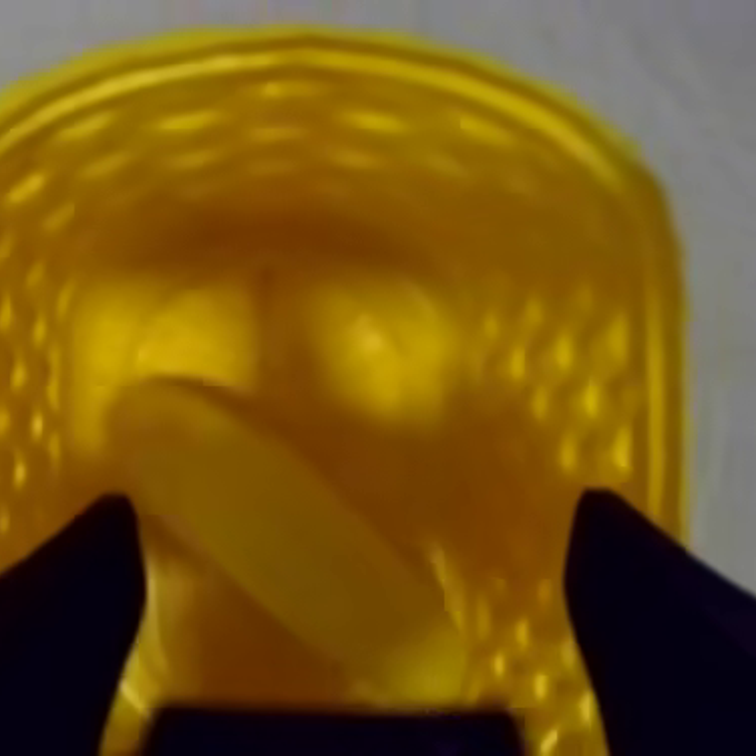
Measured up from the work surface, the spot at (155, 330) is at 0.7 inches.
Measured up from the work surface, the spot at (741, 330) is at 0.0 inches.
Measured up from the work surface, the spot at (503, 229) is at 2.3 inches.
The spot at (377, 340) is 0.8 inches above the work surface.
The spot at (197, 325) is 0.7 inches above the work surface.
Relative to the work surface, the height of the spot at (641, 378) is 3.5 inches.
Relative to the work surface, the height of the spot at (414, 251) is 1.4 inches.
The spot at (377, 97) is 3.1 inches above the work surface.
